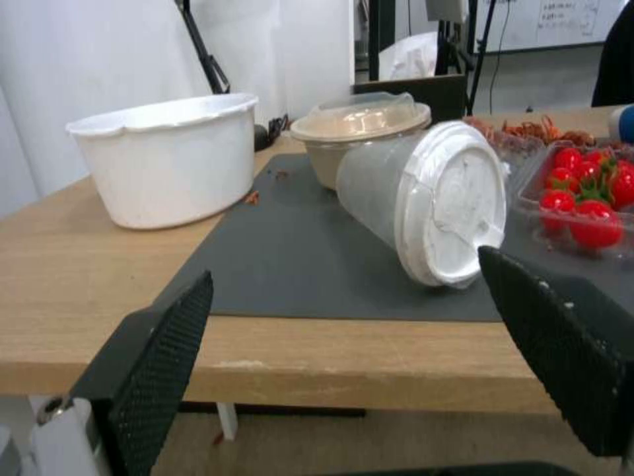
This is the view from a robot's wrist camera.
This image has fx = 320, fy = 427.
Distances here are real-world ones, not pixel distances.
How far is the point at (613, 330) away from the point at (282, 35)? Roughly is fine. 76cm
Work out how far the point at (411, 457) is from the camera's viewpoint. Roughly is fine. 96cm
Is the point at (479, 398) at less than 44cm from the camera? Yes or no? yes
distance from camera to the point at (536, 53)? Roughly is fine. 247cm
